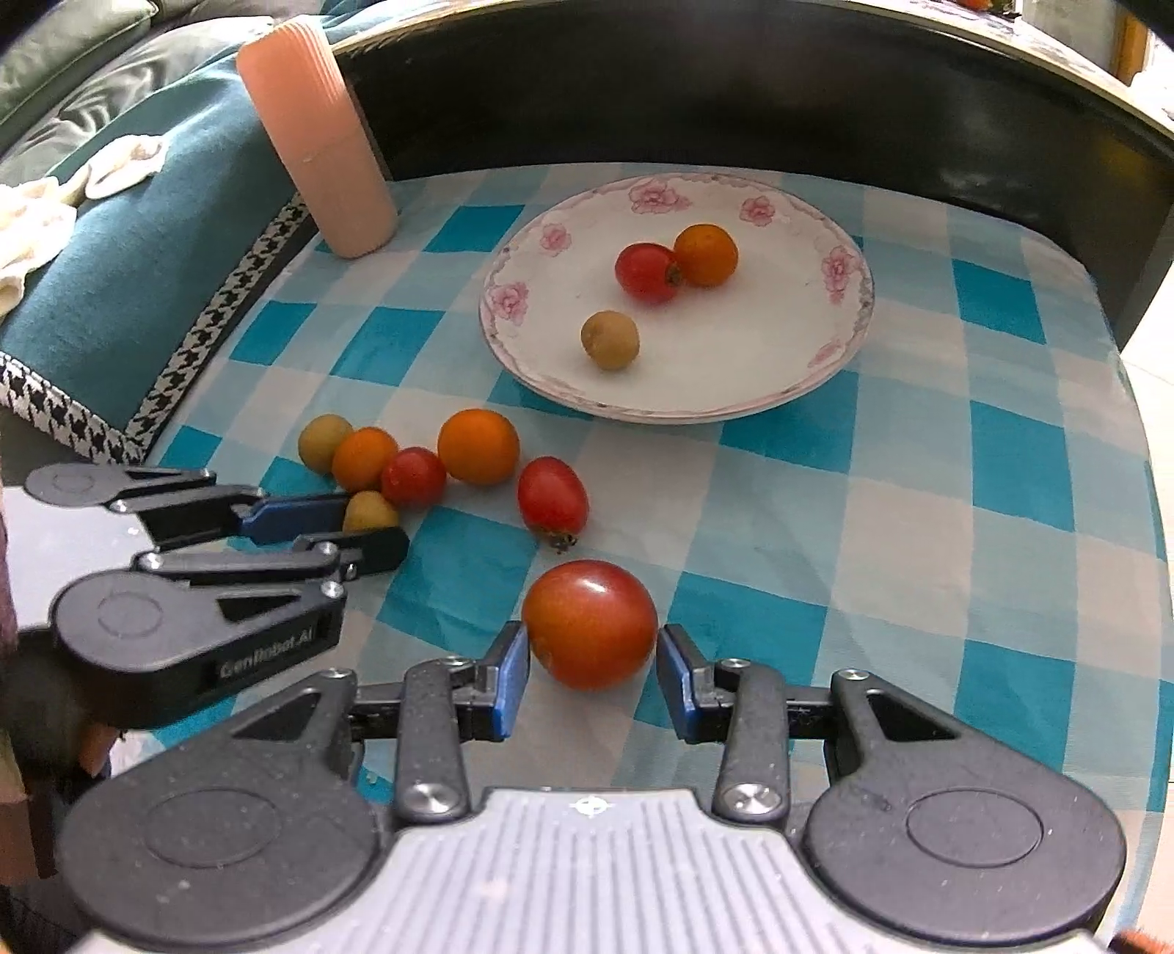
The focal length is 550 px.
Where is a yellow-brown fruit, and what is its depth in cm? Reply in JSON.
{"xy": [369, 511], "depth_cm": 20.8}
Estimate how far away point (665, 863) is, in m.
0.05
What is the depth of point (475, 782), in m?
0.17
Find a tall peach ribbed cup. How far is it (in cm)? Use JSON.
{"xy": [320, 140], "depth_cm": 25.3}
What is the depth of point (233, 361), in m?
0.31
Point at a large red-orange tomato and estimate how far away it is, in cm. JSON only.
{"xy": [591, 624], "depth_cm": 13.3}
